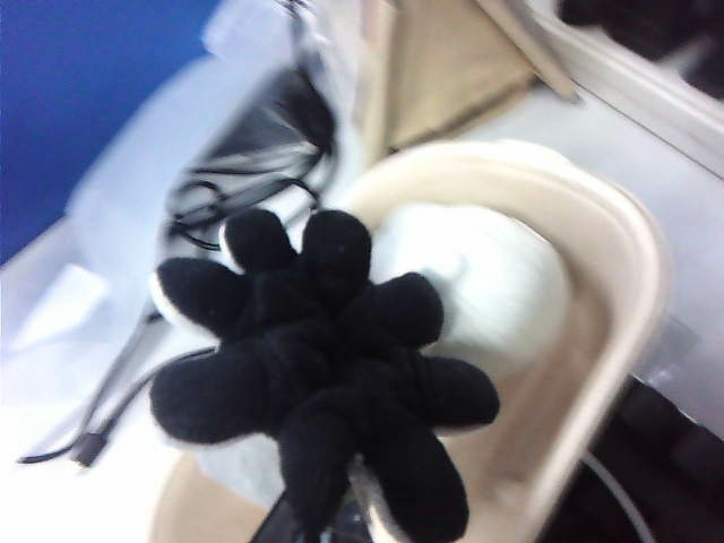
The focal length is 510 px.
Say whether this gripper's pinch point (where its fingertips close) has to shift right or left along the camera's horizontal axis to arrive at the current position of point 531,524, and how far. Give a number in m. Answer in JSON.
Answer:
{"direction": "right", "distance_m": 0.048}

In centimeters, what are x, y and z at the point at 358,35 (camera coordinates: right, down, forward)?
(-0.5, -11.9, 26.2)

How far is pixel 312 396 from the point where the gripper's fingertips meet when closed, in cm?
1.3

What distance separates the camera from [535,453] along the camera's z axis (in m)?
0.168

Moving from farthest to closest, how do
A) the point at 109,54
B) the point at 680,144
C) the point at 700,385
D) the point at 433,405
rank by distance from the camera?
1. the point at 109,54
2. the point at 680,144
3. the point at 700,385
4. the point at 433,405

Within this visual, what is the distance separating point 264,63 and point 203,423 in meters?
0.273

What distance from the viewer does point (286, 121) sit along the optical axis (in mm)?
319

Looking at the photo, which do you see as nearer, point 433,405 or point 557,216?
point 433,405

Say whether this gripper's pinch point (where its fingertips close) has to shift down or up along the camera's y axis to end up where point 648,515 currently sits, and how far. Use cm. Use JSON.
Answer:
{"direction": "down", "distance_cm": 3.7}

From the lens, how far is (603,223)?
0.145 metres

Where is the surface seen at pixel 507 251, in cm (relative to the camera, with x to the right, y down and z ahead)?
(4.3, -0.6, 15.8)

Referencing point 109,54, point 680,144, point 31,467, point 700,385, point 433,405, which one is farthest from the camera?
point 109,54

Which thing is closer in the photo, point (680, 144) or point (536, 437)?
point (536, 437)

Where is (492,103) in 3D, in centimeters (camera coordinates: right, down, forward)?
(7.0, -9.4, 29.3)

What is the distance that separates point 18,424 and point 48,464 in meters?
0.029

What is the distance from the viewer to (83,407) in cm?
29.4

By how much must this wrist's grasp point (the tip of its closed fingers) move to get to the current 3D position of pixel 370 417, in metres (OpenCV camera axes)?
(0.009, -0.009, 0.002)

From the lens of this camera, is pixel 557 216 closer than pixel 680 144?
Yes

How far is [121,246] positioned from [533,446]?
252 mm

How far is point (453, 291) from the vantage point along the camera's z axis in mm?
153

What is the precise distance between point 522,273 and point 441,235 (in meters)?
0.028

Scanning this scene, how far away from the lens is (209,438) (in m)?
0.091

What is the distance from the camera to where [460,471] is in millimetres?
177

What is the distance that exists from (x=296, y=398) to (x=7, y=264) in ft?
1.353

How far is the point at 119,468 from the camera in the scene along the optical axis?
0.924 feet

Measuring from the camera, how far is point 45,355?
30.5 centimetres

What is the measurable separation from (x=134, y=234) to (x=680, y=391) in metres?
0.284
